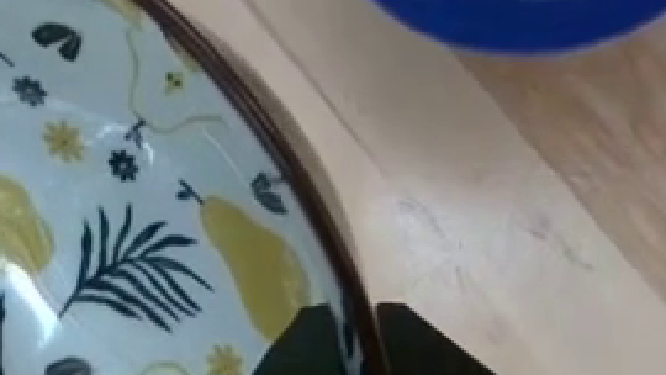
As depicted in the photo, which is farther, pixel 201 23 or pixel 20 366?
pixel 201 23

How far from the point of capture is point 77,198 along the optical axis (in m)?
0.142

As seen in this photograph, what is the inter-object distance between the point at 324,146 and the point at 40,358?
0.514 ft

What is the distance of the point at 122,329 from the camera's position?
0.146 metres

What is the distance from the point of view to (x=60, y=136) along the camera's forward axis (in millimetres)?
138

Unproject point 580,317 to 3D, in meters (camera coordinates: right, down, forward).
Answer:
(0.082, 0.043, 0.268)

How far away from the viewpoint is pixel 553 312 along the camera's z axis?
271 millimetres

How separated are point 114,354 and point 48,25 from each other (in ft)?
0.200

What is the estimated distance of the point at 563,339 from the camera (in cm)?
27.1

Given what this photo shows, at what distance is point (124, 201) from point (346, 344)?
0.063m

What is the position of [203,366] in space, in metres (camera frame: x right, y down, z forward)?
(-0.023, 0.032, 0.139)

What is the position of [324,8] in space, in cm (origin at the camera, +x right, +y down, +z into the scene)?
(-0.3, -6.2, 28.2)

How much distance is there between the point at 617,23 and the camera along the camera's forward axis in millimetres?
212

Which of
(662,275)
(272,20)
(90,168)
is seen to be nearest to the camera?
(90,168)

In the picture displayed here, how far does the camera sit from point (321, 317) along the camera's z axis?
0.100m

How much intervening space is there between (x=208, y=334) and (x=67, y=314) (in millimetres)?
32

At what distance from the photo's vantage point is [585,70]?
255 millimetres

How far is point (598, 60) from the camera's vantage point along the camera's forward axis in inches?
9.99

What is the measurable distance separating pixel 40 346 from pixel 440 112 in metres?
0.164

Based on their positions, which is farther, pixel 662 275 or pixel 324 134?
pixel 324 134

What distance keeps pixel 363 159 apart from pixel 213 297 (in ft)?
0.515

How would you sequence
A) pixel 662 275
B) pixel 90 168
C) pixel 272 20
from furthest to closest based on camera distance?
1. pixel 272 20
2. pixel 662 275
3. pixel 90 168

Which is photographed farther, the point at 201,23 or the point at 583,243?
the point at 201,23
